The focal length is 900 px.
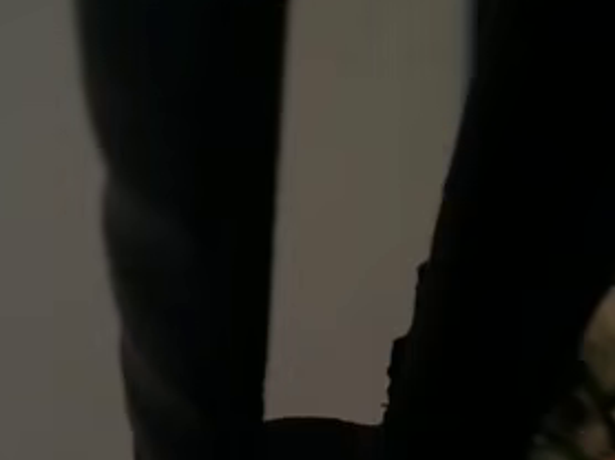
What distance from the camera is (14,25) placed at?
0.28 m

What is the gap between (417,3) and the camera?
32.6 cm

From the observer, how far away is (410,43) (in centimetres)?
33.3

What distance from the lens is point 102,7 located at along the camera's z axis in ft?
0.20

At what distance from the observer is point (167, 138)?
0.207ft

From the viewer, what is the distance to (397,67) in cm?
33.5

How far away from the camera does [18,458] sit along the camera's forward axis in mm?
354

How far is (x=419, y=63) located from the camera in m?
0.34

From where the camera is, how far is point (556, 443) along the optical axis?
71.2 cm
